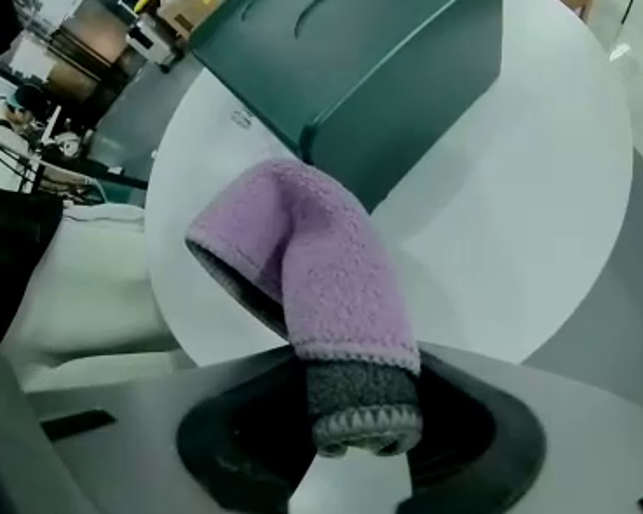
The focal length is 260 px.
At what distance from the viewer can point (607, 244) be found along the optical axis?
0.093m

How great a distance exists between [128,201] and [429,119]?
2.247 metres

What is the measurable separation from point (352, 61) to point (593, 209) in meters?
0.153

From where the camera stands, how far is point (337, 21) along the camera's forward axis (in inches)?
4.56

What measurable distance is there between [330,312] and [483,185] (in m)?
0.118

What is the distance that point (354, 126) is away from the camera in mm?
104

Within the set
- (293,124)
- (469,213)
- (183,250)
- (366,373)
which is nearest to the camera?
(366,373)

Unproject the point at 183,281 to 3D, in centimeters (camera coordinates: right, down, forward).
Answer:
(-13.2, 2.6, 24.8)

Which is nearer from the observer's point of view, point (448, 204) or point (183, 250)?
point (448, 204)

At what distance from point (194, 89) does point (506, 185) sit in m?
0.417

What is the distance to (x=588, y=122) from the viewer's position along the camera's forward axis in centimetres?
9.9

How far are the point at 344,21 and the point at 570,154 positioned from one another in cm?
15.7

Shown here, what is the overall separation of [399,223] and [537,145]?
0.100 metres

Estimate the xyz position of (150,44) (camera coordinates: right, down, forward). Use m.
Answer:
(-1.635, -1.805, 1.747)

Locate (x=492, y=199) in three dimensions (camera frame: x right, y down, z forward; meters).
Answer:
(0.097, -0.031, 0.129)

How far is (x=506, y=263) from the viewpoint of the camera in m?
0.121

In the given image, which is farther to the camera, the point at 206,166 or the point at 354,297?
the point at 206,166

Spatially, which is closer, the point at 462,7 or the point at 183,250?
the point at 462,7

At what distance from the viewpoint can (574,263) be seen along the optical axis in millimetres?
102

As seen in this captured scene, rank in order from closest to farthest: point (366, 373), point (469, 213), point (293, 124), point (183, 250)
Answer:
1. point (366, 373)
2. point (293, 124)
3. point (469, 213)
4. point (183, 250)

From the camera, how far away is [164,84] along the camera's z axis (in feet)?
6.596

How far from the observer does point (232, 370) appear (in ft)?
0.270

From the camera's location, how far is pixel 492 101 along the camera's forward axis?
132 mm
